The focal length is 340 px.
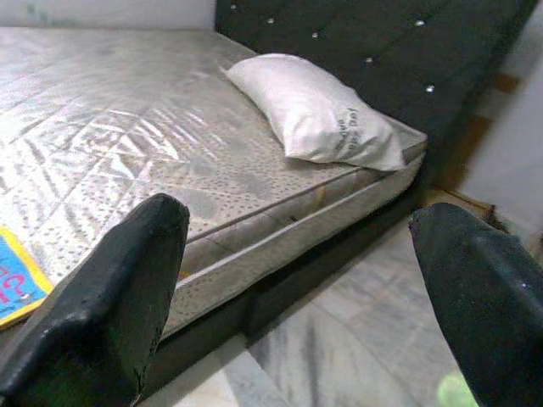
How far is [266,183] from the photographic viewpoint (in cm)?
81.7

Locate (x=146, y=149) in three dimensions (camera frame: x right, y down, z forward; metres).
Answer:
(-0.300, -0.117, 0.825)

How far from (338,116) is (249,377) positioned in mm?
706

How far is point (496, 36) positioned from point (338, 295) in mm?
963

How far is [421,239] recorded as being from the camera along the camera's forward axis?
99 millimetres

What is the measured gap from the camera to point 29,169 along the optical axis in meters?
0.682

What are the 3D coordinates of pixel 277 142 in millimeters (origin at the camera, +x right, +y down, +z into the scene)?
(16, -164, 1002)

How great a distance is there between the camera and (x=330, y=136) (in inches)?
34.94

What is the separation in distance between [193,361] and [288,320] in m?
0.295

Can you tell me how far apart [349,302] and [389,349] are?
178mm

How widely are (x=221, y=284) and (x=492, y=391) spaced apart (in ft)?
2.241

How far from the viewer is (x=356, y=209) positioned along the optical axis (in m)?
1.055

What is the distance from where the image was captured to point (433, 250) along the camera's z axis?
0.091 meters

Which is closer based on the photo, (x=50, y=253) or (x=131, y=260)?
(x=131, y=260)

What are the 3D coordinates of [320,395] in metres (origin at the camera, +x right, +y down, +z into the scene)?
(0.123, 0.496, 0.865)

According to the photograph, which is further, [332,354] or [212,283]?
[332,354]

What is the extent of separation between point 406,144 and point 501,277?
1.230m

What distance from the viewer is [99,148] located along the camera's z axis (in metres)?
0.789

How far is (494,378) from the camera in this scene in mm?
68

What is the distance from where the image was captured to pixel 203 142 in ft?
2.994

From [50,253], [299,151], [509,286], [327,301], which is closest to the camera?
[509,286]

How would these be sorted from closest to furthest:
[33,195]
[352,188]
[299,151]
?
[33,195]
[299,151]
[352,188]

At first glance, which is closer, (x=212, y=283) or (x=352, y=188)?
(x=212, y=283)
